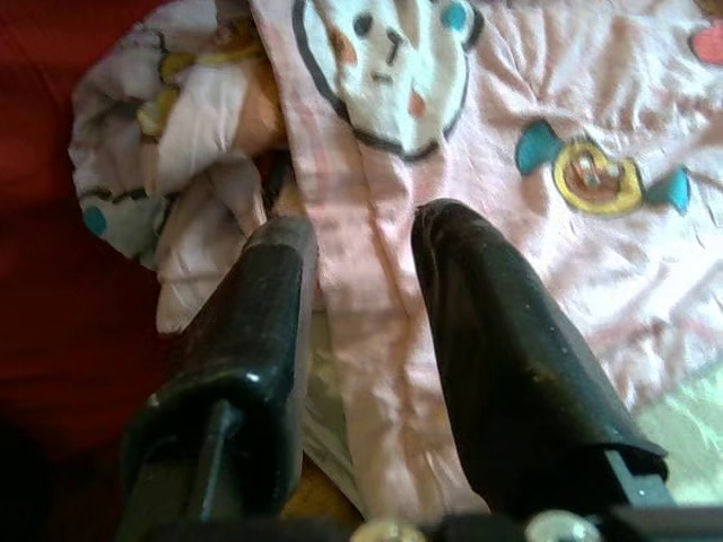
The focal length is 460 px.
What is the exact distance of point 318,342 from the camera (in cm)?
34.2

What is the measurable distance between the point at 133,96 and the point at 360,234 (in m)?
0.242

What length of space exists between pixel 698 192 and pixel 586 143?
0.295 feet

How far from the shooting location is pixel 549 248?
327mm

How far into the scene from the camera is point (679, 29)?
422mm

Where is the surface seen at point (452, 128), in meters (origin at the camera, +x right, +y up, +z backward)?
(0.077, 0.112, -0.363)

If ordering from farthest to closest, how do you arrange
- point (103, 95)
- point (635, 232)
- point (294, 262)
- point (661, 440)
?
1. point (103, 95)
2. point (635, 232)
3. point (661, 440)
4. point (294, 262)

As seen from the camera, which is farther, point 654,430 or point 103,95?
point 103,95

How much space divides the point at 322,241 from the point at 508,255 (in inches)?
10.14

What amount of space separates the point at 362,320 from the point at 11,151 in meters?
0.351

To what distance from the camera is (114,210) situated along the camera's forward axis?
397mm

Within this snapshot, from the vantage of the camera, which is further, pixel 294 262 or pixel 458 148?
pixel 458 148

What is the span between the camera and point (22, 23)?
349 millimetres

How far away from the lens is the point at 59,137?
1.393 ft

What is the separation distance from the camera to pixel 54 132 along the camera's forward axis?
42.0 centimetres

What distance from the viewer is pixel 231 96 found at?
316 millimetres

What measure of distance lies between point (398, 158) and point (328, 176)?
0.055 meters

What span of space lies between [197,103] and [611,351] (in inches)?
12.78

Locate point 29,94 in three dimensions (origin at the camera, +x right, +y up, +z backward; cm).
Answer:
(-28.2, 14.8, -38.6)

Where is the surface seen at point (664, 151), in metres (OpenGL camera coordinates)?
(0.253, 0.094, -0.364)

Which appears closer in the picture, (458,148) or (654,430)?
(654,430)

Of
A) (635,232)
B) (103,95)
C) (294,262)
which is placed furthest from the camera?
(103,95)

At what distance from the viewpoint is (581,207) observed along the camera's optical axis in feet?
1.139
